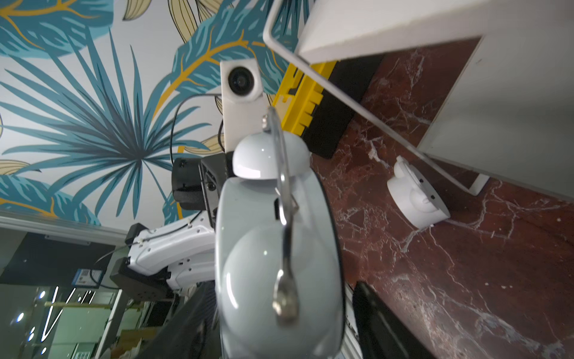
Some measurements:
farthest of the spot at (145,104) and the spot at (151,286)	spot at (145,104)
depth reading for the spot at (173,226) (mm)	351
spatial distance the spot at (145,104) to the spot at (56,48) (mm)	179
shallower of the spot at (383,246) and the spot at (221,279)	spot at (221,279)
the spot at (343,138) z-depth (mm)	566
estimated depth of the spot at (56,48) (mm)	434
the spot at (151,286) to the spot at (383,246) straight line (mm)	432
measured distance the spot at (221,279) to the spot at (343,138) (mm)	551
